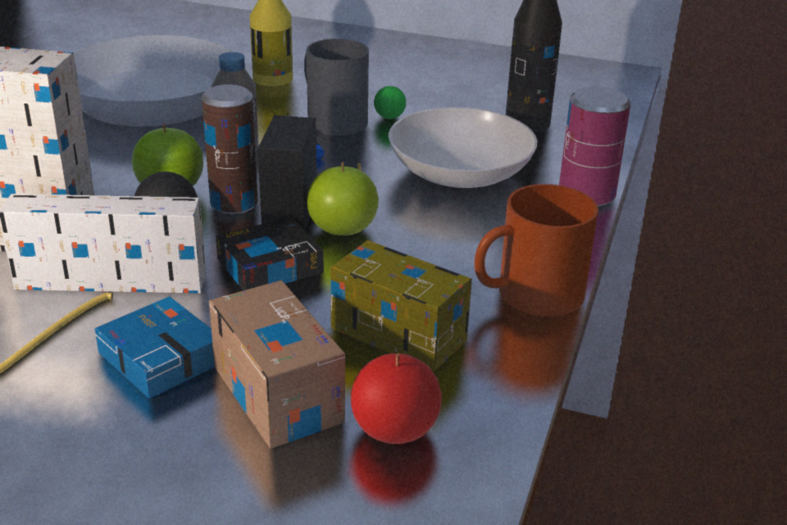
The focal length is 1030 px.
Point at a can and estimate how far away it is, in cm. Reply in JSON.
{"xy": [230, 148], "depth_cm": 108.2}
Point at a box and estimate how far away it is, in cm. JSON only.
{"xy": [278, 362], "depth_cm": 79.1}
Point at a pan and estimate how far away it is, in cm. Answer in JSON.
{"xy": [147, 78], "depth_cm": 143.9}
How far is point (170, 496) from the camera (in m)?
0.768
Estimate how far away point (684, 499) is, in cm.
172.6
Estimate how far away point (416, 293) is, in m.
0.884
